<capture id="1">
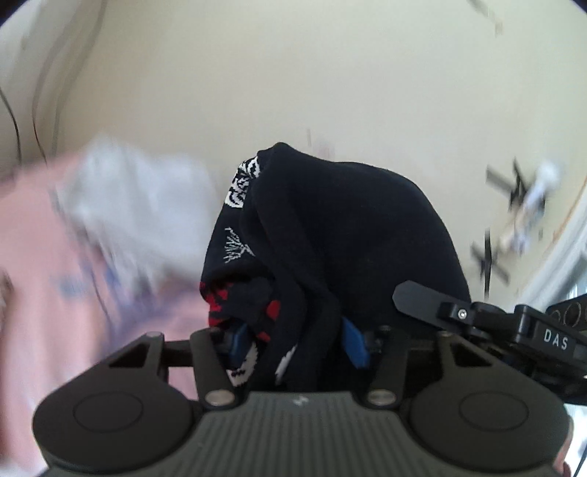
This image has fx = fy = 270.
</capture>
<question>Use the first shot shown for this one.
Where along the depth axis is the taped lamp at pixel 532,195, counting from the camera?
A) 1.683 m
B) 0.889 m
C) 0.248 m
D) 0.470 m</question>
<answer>D)</answer>
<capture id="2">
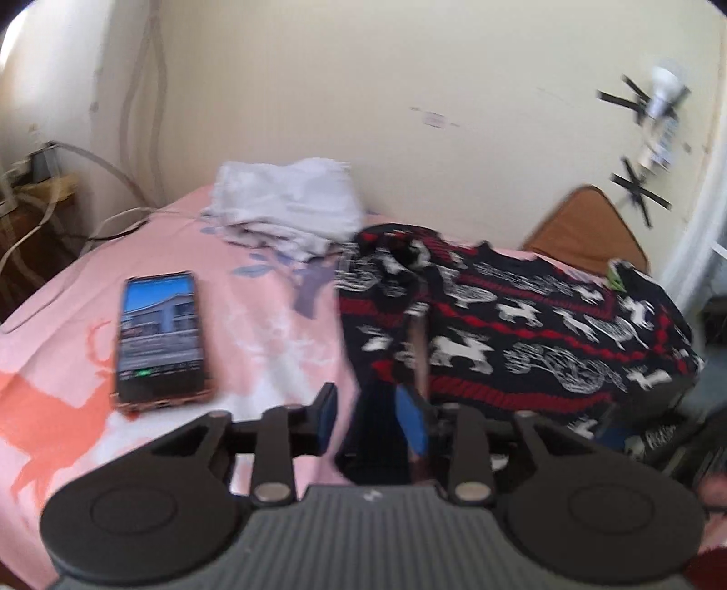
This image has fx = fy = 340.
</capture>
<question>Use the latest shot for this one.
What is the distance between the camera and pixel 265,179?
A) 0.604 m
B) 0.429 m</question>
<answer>B)</answer>
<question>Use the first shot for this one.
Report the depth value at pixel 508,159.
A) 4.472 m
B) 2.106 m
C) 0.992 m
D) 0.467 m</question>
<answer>D)</answer>
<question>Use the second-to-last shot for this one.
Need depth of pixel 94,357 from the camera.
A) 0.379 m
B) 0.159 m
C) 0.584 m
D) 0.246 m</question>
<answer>B)</answer>
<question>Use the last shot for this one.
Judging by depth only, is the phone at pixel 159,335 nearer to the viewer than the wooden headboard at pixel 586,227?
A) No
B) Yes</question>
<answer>B)</answer>
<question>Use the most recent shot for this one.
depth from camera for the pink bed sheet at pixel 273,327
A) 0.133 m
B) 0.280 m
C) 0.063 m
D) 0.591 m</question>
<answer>B)</answer>
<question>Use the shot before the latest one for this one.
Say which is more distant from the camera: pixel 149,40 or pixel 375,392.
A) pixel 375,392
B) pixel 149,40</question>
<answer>B)</answer>
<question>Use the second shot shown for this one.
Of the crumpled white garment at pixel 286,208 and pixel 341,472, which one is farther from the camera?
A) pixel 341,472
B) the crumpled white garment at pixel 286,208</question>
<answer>B)</answer>
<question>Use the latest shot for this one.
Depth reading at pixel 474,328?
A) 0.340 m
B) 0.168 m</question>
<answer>A)</answer>
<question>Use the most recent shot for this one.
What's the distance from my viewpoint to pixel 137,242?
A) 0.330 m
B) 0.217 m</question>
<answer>A)</answer>
